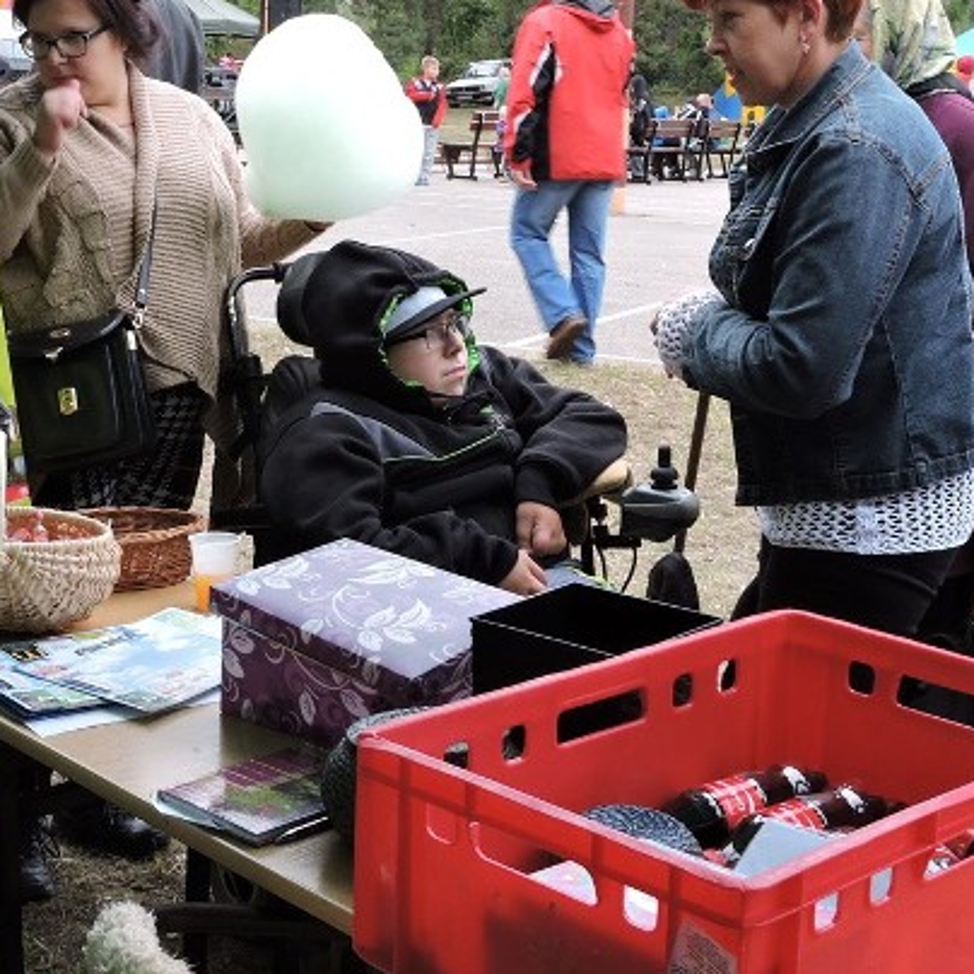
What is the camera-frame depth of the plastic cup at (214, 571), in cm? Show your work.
Opposite edges: (205, 531), (206, 611)
Actual size parallel to the image plane ~ 11.3 cm
Apparent size = sqrt((206 - 205)**2 + (611 - 531)**2) = 80 px
Focal length ~ 1740 px
Depth = focal length * actual size / apparent size = 1740 * 11.3 / 80 = 245.8 cm
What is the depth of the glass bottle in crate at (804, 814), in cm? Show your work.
Opposite edges: (731, 841), (898, 805)
Actual size parallel to the image plane ~ 14.9 cm
Apparent size = sqrt((898 - 731)**2 + (841 - 805)**2) = 171 px
Depth = focal length * actual size / apparent size = 1740 * 14.9 / 171 = 151.6 cm
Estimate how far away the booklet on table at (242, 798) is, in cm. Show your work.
Opposite edges: (158, 804), (324, 764)
Actual size parallel to the image plane ~ 16.6 cm
Apparent size = sqrt((324 - 158)**2 + (804 - 764)**2) = 171 px
Depth = focal length * actual size / apparent size = 1740 * 16.6 / 171 = 168.9 cm
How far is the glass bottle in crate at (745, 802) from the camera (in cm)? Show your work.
Opposite edges: (698, 844), (820, 774)
Actual size parallel to the image plane ~ 12.1 cm
Apparent size = sqrt((820 - 698)**2 + (844 - 774)**2) = 141 px
Depth = focal length * actual size / apparent size = 1740 * 12.1 / 141 = 149.3 cm
